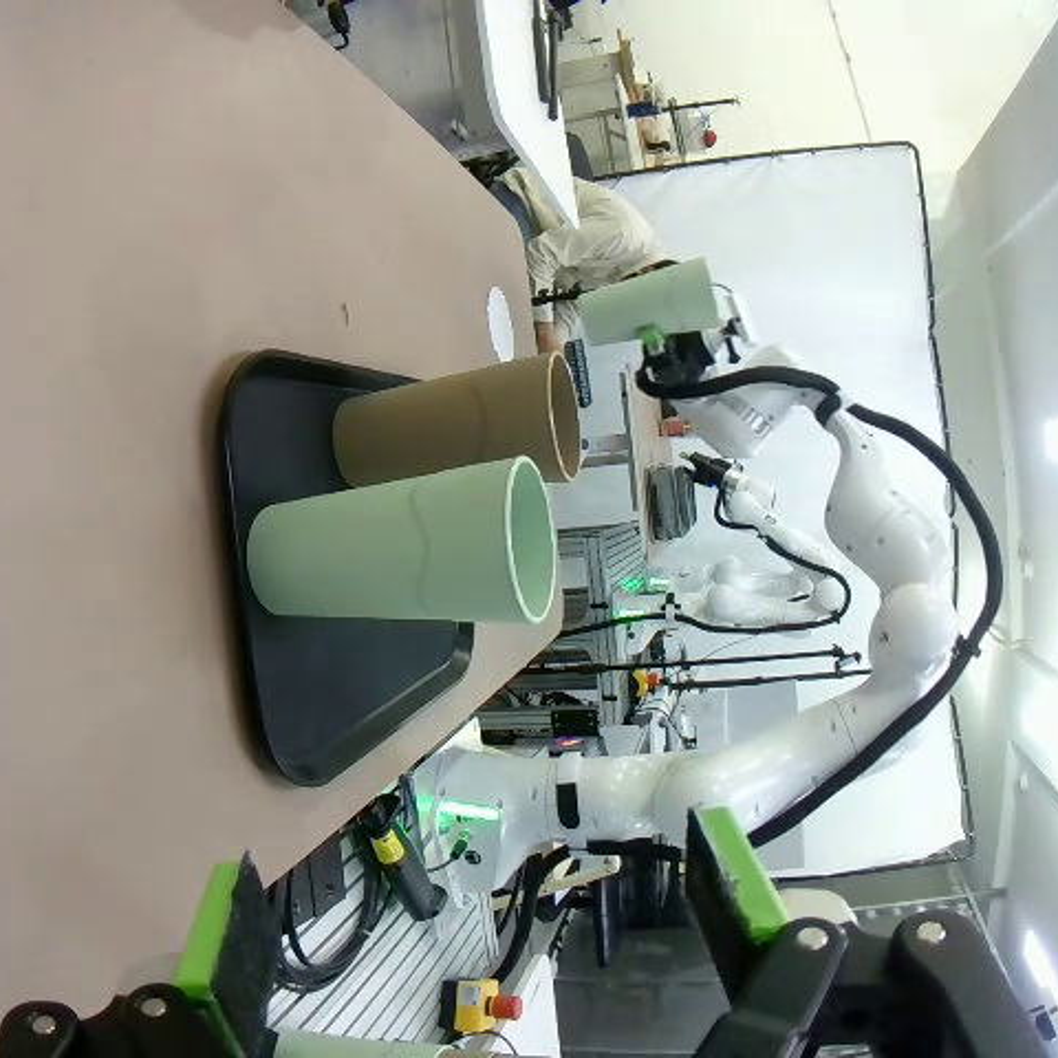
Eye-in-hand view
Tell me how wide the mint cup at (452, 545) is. 0.071 m
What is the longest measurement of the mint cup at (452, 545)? 0.174 m
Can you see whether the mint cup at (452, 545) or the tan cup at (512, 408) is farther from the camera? the tan cup
